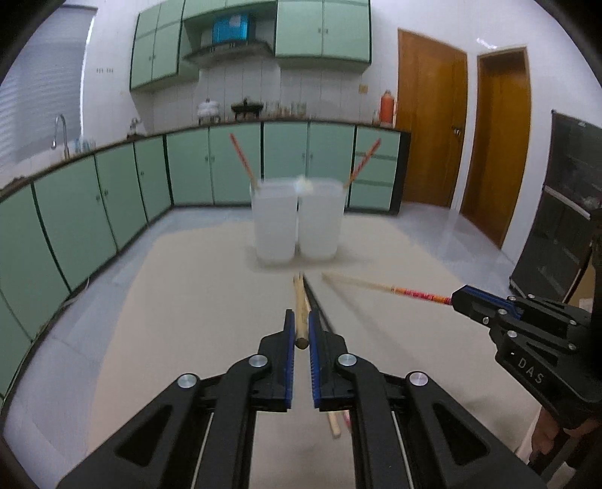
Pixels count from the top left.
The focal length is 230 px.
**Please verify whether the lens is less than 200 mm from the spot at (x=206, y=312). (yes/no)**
no

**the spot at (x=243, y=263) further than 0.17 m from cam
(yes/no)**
yes

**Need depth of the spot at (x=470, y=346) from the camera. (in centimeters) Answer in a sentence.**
The camera sees the spot at (x=470, y=346) at a depth of 22.9 cm.

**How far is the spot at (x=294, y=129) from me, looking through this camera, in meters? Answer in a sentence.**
The spot at (x=294, y=129) lies at roughly 1.599 m from the camera.

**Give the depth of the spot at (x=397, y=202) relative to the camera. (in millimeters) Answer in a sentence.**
The spot at (x=397, y=202) appears at a camera distance of 1859 mm.

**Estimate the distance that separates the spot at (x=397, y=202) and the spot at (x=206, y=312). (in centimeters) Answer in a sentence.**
In the real scene, the spot at (x=397, y=202) and the spot at (x=206, y=312) are separated by 193.0 cm, point to point.

